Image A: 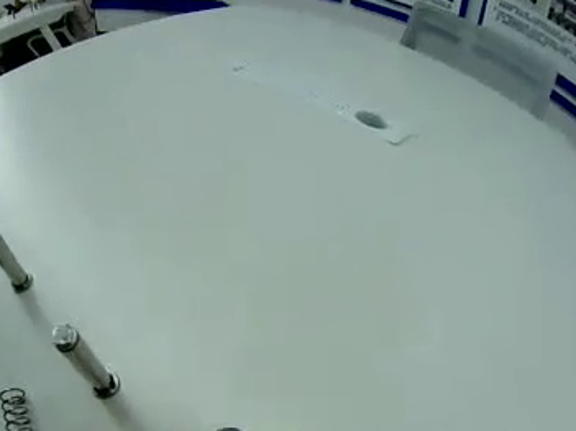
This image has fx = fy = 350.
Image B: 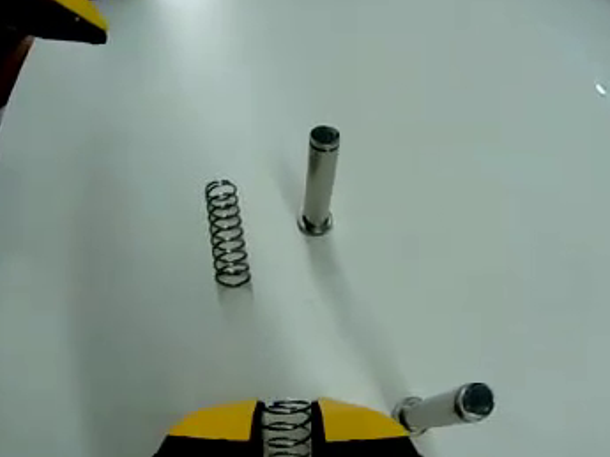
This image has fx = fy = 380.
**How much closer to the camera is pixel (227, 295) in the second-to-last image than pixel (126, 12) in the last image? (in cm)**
11.1

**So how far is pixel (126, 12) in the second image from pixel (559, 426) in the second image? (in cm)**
48.4

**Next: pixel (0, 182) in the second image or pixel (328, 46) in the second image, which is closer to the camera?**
pixel (0, 182) in the second image

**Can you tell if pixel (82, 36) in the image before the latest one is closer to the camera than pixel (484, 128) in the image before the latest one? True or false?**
False.

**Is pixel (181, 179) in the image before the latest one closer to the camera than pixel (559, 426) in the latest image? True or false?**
False.

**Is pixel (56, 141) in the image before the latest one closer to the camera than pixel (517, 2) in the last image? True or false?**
True.

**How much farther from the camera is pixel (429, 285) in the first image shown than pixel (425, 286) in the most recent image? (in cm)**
6.6

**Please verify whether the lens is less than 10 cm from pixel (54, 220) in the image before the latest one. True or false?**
False.

